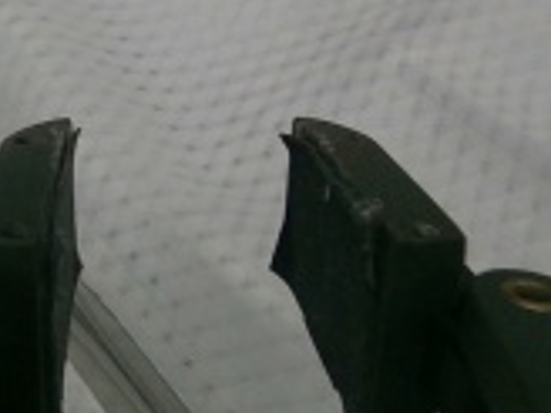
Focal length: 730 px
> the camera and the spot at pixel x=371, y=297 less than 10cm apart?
Yes.
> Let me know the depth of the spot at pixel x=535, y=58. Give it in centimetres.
19.3
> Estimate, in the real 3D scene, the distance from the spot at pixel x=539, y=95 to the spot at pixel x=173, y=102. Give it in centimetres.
8.9
